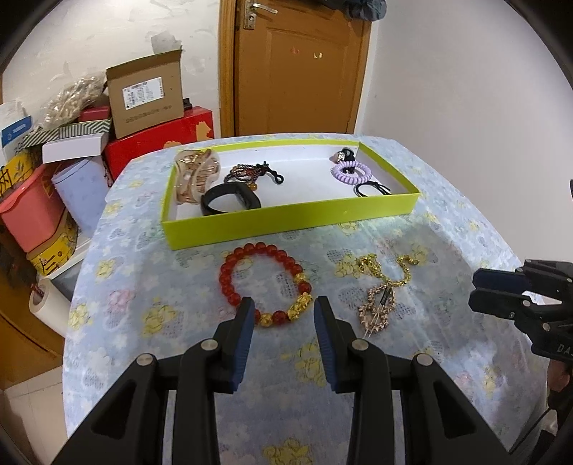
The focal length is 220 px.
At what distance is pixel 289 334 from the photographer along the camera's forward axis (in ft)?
0.461

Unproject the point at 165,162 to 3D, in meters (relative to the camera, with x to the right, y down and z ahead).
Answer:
(-0.192, -0.135, 0.305)

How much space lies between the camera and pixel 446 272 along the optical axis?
0.604 ft

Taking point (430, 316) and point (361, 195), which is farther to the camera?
point (361, 195)

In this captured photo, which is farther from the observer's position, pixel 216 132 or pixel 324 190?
pixel 216 132

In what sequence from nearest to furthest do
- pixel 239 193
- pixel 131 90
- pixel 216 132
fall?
pixel 239 193 → pixel 131 90 → pixel 216 132

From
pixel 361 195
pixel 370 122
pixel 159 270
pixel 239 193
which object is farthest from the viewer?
pixel 370 122

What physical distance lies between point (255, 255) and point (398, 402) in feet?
0.534

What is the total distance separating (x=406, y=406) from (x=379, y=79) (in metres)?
1.599

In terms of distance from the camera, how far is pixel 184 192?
207mm

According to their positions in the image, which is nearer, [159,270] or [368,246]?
[159,270]

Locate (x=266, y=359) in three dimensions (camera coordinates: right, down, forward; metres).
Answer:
(-0.010, 0.073, 0.128)

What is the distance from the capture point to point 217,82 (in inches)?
27.49

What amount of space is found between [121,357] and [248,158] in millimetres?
279

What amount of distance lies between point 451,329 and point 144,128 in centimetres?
84.7

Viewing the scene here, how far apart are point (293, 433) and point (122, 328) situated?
141 millimetres

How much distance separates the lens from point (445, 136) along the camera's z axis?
2.841ft

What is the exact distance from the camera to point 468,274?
0.183 metres

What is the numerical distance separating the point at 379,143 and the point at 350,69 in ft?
3.213

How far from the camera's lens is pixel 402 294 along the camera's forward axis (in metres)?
0.166

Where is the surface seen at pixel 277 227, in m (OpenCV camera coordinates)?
(-0.005, -0.016, 0.200)

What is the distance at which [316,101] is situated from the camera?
1.003m

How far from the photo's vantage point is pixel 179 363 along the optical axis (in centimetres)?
6.9
